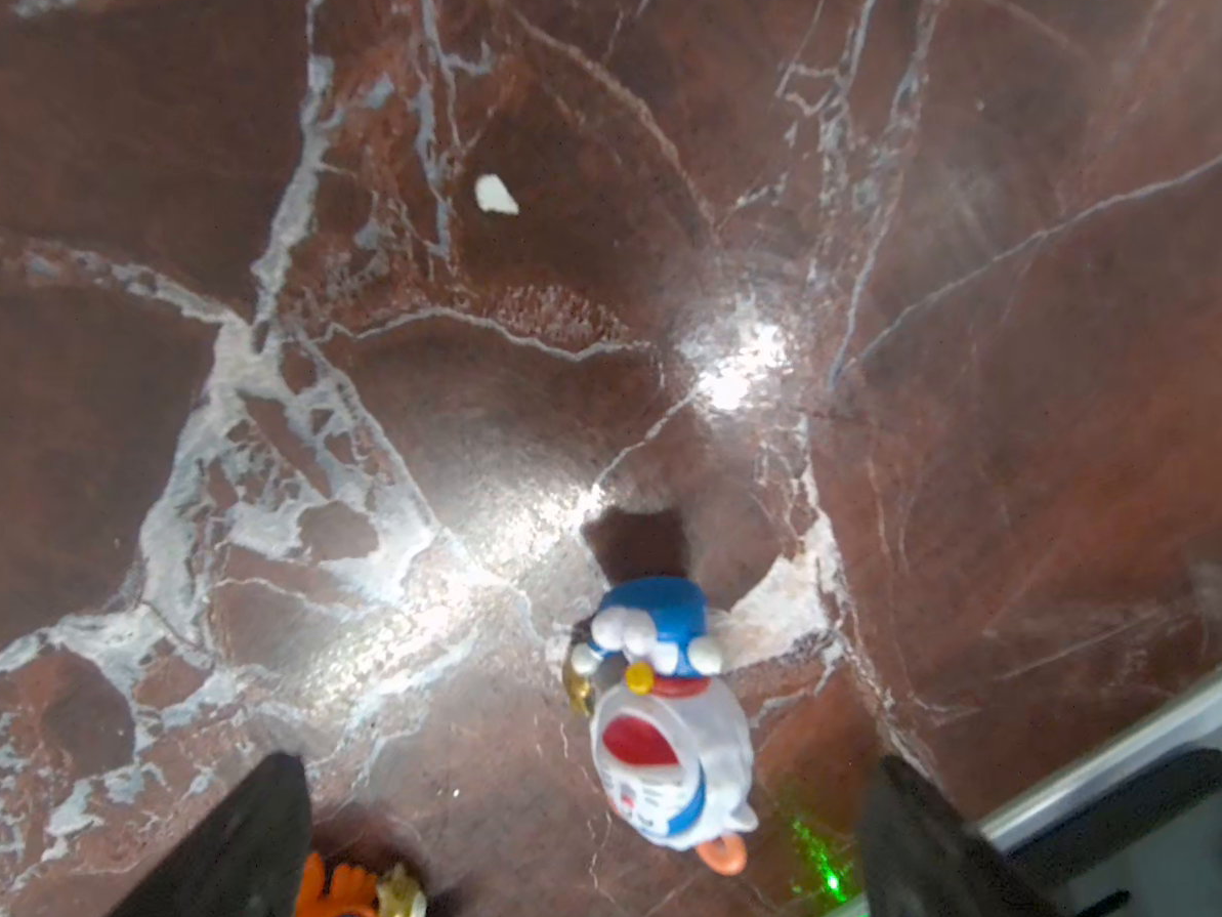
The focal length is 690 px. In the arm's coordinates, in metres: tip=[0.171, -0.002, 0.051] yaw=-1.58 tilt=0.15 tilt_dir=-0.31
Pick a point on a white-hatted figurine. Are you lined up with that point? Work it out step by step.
White-hatted figurine: at (669, 731)
Going straight down, the gripper lands at: (556, 582)
Gap right in the picture ≈ 0.019 m
Gap up in the picture ≈ -0.014 m
Picture right, in the arm's axes = (cos(yaw), sin(yaw)) = (cos(-1.58), sin(-1.58)) = (-0.009, -1.000)
Picture up, in the arm's axes = (-sin(yaw), cos(yaw)) = (1.000, -0.009)
Move = gap right * picture right + gap up * picture up = 0.019 * (-0.009, -1.000) + (-0.014) * (1.000, -0.009) = (-0.014, -0.019) m
Goal = tip + move = (0.171, -0.002) + (-0.014, -0.019) = (0.157, -0.021) m
Length of the move = sqrt((-0.014)^2 + (-0.019)^2) = 0.024 m
Lined up (within 0.02 m)? 0.024 >= 0.02, so no
